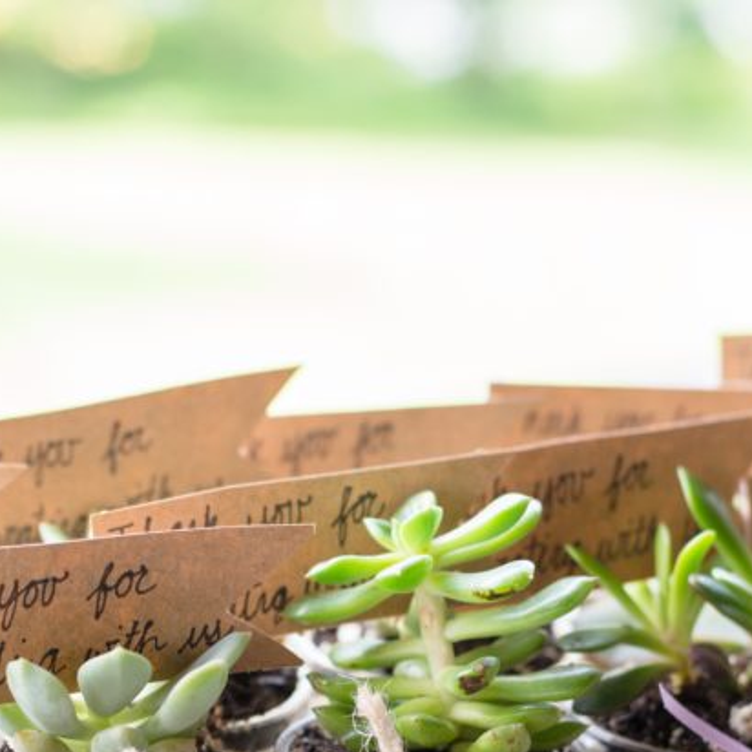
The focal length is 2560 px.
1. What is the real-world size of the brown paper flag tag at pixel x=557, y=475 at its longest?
End to end, the brown paper flag tag at pixel x=557, y=475 spans about 5.8 inches.
